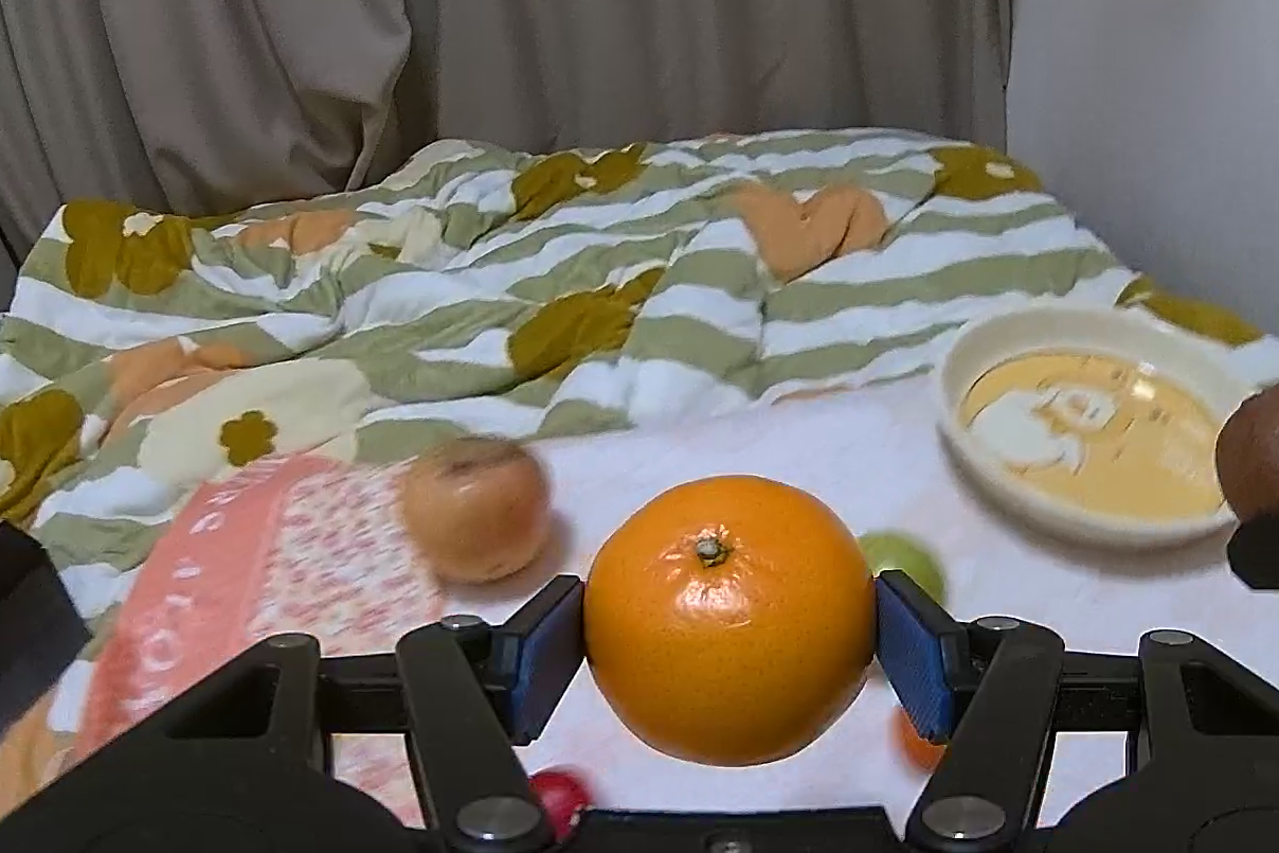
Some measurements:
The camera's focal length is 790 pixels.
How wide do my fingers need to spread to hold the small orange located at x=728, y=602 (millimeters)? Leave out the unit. 51
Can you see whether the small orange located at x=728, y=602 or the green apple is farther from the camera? green apple
